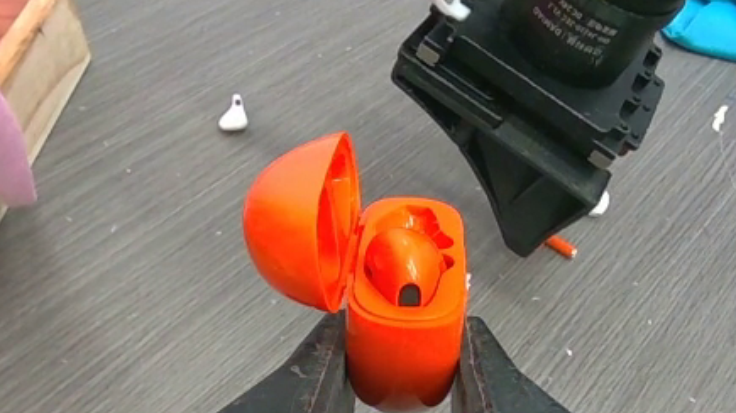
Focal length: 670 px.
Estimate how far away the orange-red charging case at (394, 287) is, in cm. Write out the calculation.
Actual span: about 4.6 cm
Edges: (288, 154), (456, 364)
Apparent span = sqrt((456 - 288)^2 + (364 - 154)^2) = 269 px
Distance = focal length * actual span / apparent span = 670 * 4.6 / 269 = 11.5 cm
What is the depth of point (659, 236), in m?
0.38
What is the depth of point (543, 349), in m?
0.32
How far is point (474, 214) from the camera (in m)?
0.37
